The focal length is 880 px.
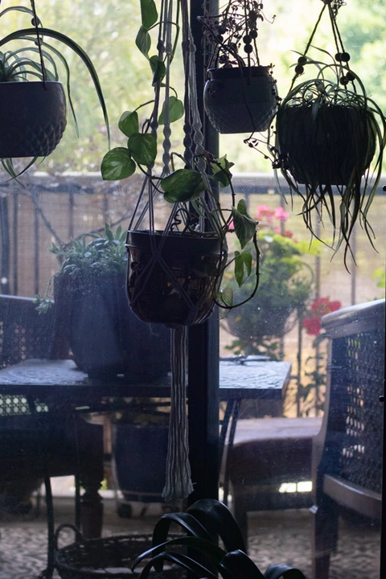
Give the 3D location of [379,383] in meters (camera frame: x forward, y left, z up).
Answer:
(2.15, -0.45, -0.23)

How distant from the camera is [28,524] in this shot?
221 centimetres

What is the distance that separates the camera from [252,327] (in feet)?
7.10

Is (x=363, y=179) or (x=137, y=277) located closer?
(x=137, y=277)

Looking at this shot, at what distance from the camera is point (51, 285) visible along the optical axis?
7.08 feet

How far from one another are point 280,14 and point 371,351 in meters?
0.84

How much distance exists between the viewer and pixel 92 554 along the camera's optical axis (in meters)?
2.21

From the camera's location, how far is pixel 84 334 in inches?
83.5

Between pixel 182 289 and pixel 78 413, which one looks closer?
pixel 182 289

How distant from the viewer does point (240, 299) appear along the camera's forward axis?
2.17 meters

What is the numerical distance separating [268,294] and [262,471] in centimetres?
43

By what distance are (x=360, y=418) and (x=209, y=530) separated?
0.45 metres

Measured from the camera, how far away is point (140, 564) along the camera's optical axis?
2.20m

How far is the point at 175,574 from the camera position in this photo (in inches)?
85.7

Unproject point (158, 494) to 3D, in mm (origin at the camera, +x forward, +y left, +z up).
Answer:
(2187, 86, -505)

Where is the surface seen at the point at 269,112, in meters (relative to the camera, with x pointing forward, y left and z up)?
(1.73, -0.15, 0.35)

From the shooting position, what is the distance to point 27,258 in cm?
216

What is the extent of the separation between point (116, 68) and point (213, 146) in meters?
0.31

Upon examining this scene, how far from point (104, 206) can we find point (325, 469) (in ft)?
2.76

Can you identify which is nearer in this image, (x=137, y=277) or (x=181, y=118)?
(x=137, y=277)

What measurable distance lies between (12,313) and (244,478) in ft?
2.30
